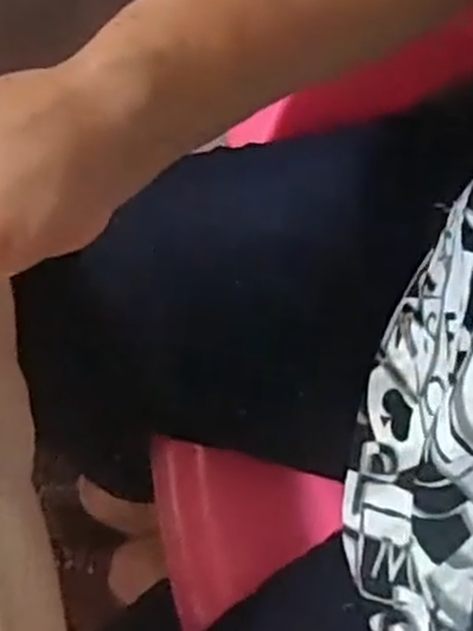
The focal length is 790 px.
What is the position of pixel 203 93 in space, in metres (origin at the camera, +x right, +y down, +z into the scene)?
(-0.011, -0.071, 0.245)

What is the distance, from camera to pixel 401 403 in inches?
13.40

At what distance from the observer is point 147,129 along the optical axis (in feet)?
0.734

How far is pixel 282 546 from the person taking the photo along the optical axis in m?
0.478

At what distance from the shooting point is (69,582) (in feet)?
2.256

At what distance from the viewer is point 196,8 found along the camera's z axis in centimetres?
23.2

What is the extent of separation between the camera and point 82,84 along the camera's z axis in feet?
0.679

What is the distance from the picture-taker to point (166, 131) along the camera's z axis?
0.235m

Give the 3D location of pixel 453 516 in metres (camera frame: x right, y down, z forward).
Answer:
(0.069, 0.065, 0.279)

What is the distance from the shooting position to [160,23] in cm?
22.7

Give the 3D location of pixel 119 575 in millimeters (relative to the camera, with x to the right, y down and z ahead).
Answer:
(-104, 220, 688)

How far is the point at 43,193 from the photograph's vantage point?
19.6 cm
